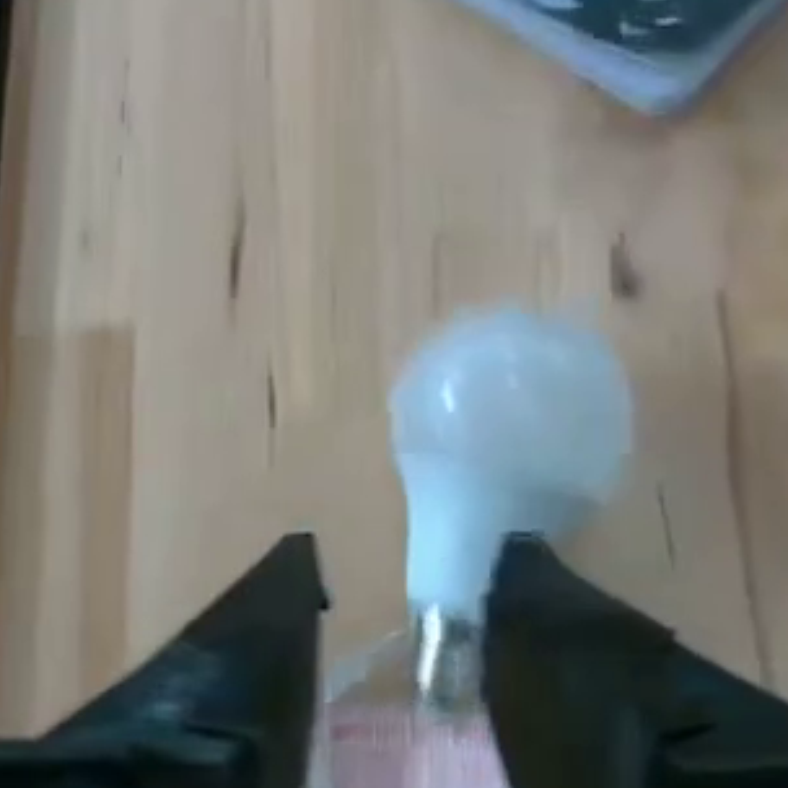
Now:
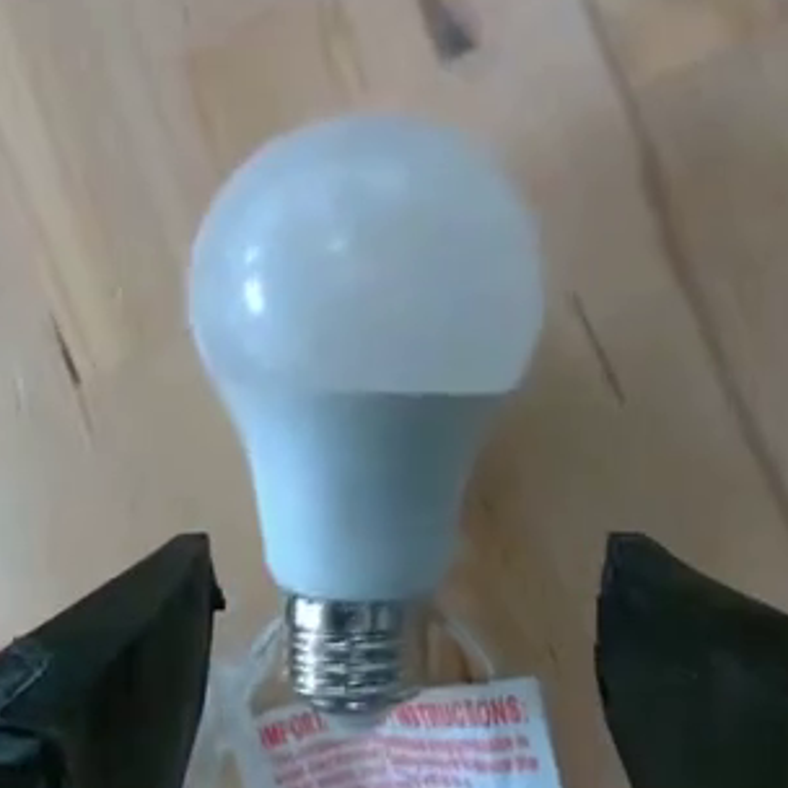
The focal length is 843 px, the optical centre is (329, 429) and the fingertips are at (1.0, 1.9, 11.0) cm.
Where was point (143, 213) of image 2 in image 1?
[367, 320]
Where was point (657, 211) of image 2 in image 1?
[729, 451]
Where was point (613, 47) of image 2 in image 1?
[729, 330]
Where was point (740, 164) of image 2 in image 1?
out of view
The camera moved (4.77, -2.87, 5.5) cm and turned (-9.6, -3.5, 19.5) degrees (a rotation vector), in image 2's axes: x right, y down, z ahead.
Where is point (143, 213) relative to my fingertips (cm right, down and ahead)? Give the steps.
In image 1: (367, 320)
Lens distortion: small
Corrected for the turn = (367, 320) rotated by (9.6, 3.5, -19.5) degrees = (356, 158)
Disparity in x = 356 - 143 = 213 px
Pixels from centre = 356 - 329 = 27 px
Depth = (focal length * move right - pixels from centre * move ahead) / disparity = (843 * 4.77 - 27 * 5.5) / 213 = (4021.11 - 148.5) / 213 = 3872.61 / 213 = 18.2 cm
Right of the camera = (x - centre x) * depth / focal length = (143 - 329) * 18.2 / 843 = -4.0 cm
Down from the camera = (y - centre y) * depth / focal length = (213 - 429) * 18.2 / 843 = -4.7 cm
From the fingertips = (right, down, depth) - fingertips = (-4.0, -4.7, 18.2) - (1.0, 1.9, 11.0) = (-5.0, -6.6, 7.2) cm
Between the fingers? no
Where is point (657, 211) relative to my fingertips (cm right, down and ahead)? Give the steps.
In image 1: (729, 451)
Lens distortion: small
Corrected for the turn = (729, 451) rotated by (9.6, 3.5, -19.5) degrees = (762, 158)
Disparity in x = 762 - 657 = 105 px
Pixels from centre = 762 - 329 = 433 px
Depth = (focal length * move right - pixels from centre * move ahead) / disparity = (843 * 4.77 - 433 * 5.5) / 105 = (4021.11 - 2381.5) / 105 = 1639.61 / 105 = 15.6 cm
Right of the camera = (x - centre x) * depth / focal length = (657 - 329) * 15.6 / 843 = 6.1 cm
Down from the camera = (y - centre y) * depth / focal length = (211 - 429) * 15.6 / 843 = -4.0 cm
From the fingertips = (right, down, depth) - fingertips = (6.1, -4.0, 15.6) - (1.0, 1.9, 11.0) = (5.1, -5.9, 4.6) cm
Between the fingers? no
